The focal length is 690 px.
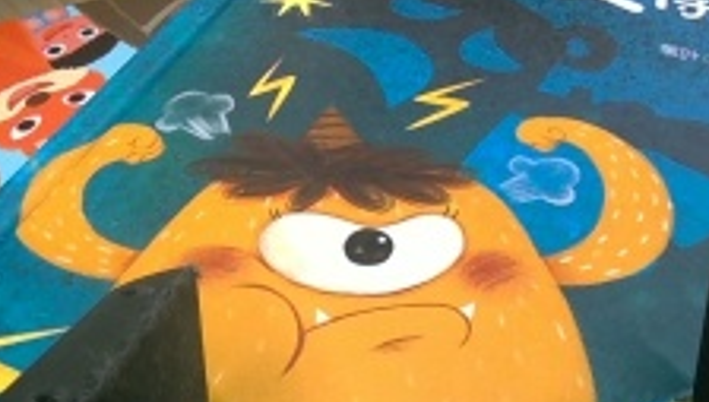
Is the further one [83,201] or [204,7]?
[204,7]

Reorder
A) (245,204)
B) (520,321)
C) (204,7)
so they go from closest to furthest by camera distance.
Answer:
(520,321) < (245,204) < (204,7)

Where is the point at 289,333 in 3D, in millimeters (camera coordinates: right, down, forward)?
(-10, 22, 111)

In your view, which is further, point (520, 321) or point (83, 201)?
point (83, 201)

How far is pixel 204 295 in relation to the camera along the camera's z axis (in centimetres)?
11.7

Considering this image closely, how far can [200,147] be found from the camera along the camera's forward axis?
0.142m

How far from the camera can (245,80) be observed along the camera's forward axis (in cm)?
15.7

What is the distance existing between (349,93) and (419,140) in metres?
0.021

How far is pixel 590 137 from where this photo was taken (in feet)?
0.456

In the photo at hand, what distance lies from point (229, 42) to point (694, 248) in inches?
4.37

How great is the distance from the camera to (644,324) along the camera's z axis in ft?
0.355

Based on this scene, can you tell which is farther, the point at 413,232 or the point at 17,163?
the point at 17,163

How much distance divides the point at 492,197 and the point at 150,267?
0.063 m

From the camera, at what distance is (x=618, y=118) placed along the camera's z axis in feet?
0.468

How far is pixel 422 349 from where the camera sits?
0.107 m

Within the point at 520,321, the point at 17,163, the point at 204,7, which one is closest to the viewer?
the point at 520,321

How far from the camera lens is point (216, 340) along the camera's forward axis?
0.363 feet

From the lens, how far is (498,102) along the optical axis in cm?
14.7

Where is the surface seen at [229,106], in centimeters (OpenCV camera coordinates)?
(-2.6, -2.0, 15.1)

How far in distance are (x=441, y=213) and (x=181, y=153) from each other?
5.4 cm

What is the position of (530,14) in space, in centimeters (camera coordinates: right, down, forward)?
(4.3, -4.5, 17.0)

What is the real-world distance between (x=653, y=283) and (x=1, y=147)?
138mm

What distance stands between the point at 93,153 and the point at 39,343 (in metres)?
0.045
